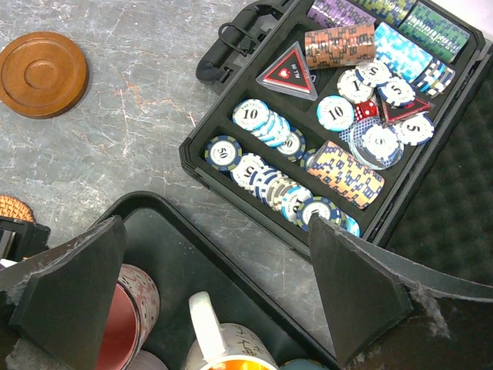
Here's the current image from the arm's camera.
Which way must you shift to be aligned with the brown coaster near x=40, y=67: left or right? left
Is the gripper more to the left than the pink cup near x=133, y=312 is? no
Along the gripper's pointing direction, would the woven orange coaster near x=4, y=206 lie beyond a 0.06 metres advance? yes
